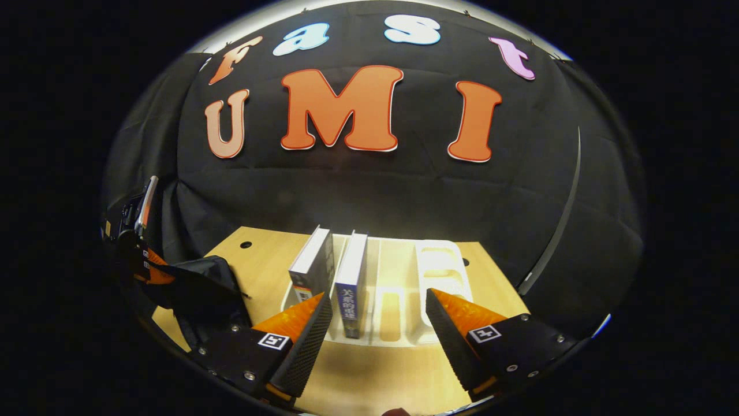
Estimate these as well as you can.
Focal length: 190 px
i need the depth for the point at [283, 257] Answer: 60.0 cm
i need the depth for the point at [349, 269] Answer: 26.3 cm
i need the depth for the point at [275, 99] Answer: 42.1 cm
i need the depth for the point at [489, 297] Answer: 41.1 cm
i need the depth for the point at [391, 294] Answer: 46.2 cm
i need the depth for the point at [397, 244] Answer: 42.6 cm
